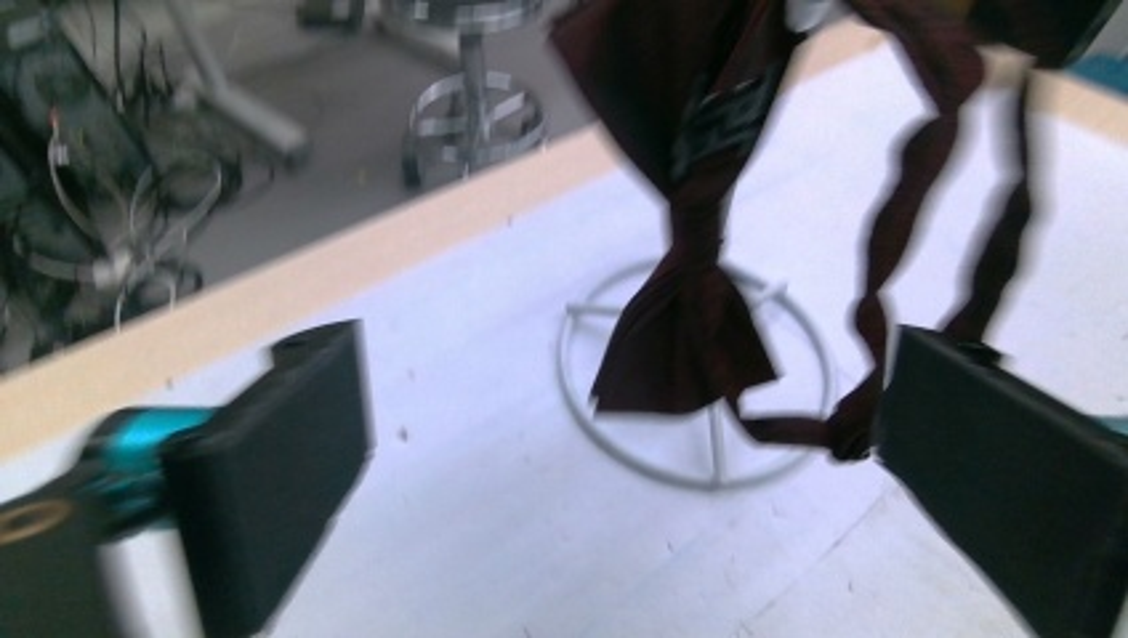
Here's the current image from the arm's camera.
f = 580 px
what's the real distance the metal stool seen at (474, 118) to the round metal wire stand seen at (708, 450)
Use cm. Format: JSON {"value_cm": 117.8}
